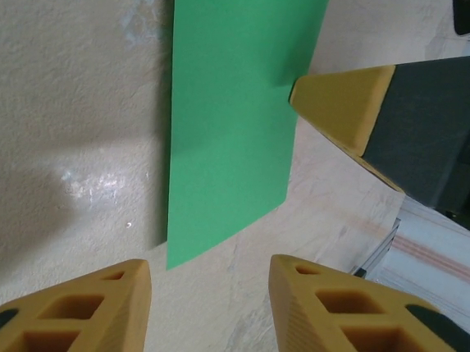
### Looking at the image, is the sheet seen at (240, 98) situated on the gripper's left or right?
right

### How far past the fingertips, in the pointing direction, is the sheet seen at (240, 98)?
about 6.4 cm

